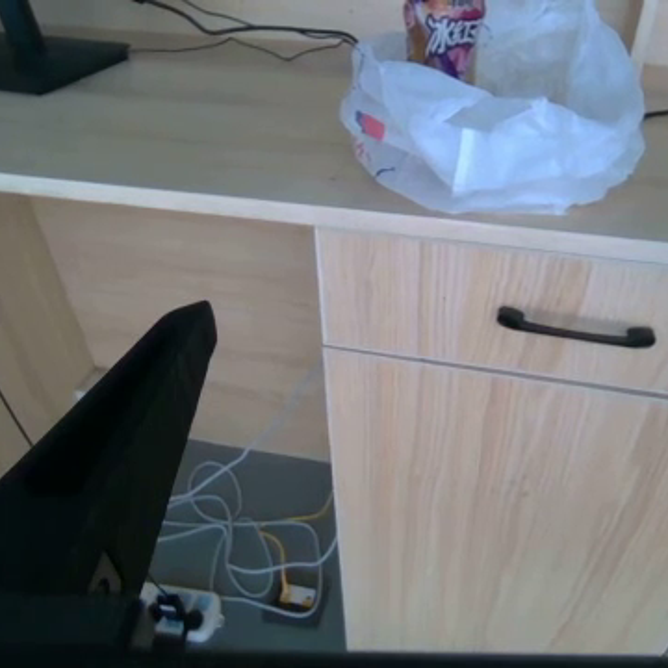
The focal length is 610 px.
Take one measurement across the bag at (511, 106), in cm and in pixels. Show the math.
Real span ≈ 22.2 cm
Endpoints: (342, 106), (642, 106)
Apparent span = 642 − 342 = 300 px
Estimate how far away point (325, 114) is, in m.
0.589
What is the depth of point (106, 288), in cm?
110.1
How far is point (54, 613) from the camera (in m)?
0.064
